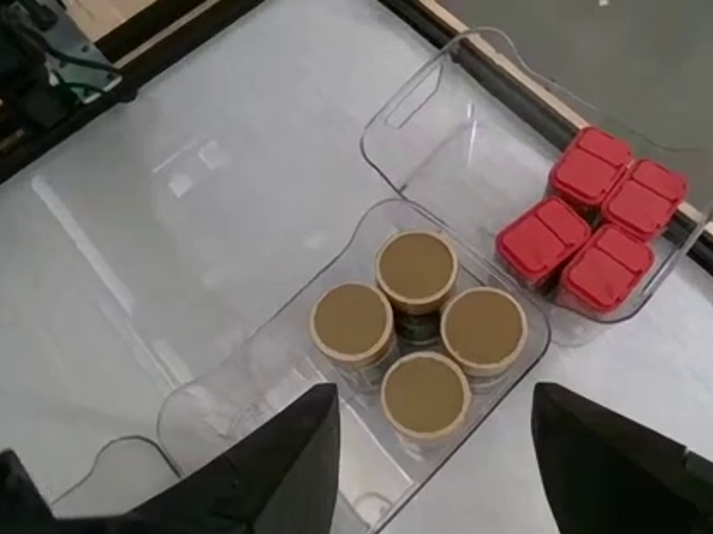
The smaller tray near (220,406) — depth? ~49.4 cm.
Find how much the smaller tray near (220,406) is above or below the end effector axis, per the wrist camera. Down by 19.8 cm.
Camera view: the smaller tray near (220,406) left or right of the gripper? Left.
